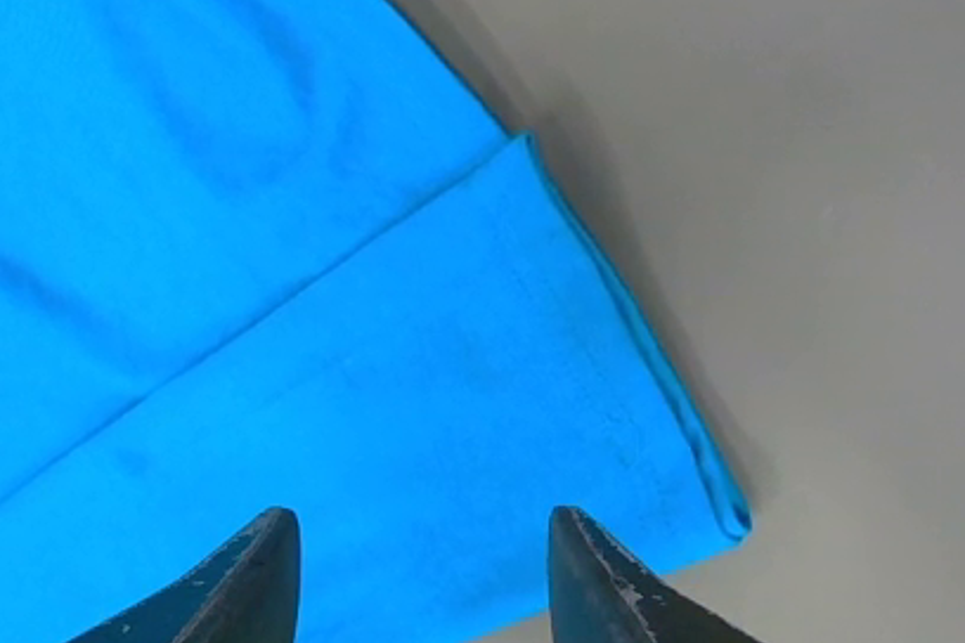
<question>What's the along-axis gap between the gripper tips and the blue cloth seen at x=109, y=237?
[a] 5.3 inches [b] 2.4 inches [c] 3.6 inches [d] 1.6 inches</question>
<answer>a</answer>
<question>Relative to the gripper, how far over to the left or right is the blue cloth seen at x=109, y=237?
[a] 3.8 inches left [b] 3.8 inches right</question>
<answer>a</answer>
